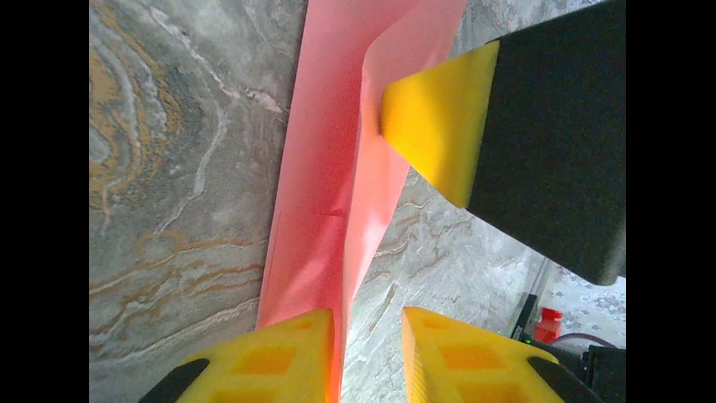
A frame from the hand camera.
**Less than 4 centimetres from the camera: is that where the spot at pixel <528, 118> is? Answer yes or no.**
No

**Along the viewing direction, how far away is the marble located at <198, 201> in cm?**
7.4

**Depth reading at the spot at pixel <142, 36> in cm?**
6.2

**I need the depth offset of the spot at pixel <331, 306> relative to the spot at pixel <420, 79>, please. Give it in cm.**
2.9

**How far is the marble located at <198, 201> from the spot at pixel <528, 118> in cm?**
7.2

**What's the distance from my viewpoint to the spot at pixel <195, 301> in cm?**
7.6

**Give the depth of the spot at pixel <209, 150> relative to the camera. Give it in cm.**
7.5

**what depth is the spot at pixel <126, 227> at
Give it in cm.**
6.3

